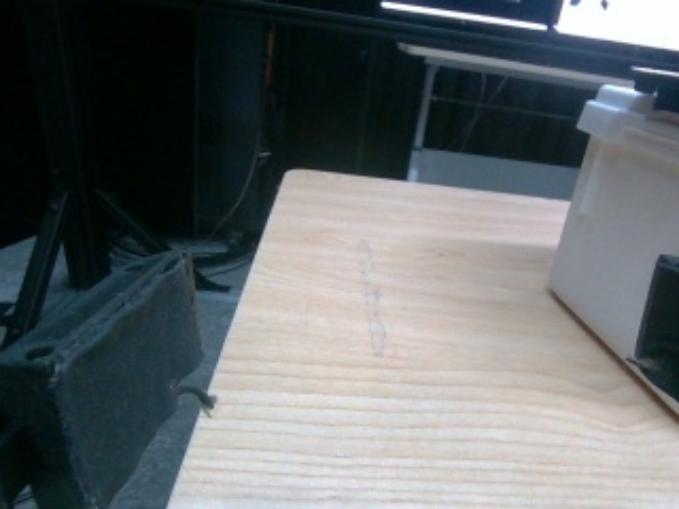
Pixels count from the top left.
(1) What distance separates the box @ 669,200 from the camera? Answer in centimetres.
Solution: roughly 21.9 cm
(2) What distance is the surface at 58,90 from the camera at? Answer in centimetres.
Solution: roughly 106.9 cm
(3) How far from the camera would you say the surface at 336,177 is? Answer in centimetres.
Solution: roughly 54.0 cm
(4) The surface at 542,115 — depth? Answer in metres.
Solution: roughly 1.729 m
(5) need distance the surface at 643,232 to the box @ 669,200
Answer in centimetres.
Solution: roughly 2.3 cm
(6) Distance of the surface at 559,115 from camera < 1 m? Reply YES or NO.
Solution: NO
